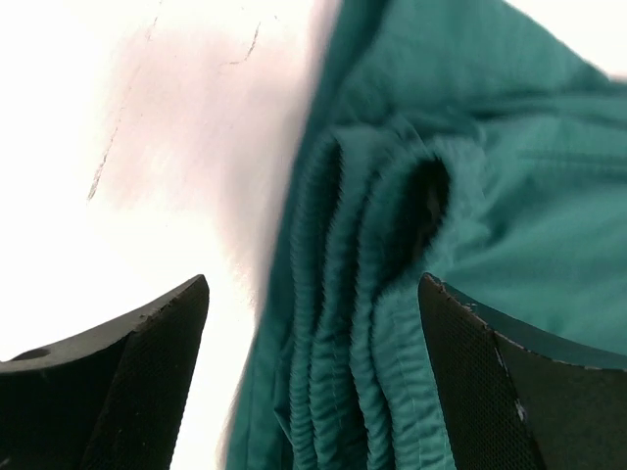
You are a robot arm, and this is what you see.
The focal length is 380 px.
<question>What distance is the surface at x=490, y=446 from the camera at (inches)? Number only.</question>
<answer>3.5</answer>
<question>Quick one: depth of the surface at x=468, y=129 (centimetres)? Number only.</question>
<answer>21.2</answer>
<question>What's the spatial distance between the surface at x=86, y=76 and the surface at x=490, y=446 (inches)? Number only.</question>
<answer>7.7</answer>
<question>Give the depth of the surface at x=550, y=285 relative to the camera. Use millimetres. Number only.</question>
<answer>244</answer>
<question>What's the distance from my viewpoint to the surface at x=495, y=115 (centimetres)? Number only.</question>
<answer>22.6</answer>
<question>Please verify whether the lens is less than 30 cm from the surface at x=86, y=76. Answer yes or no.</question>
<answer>Yes</answer>
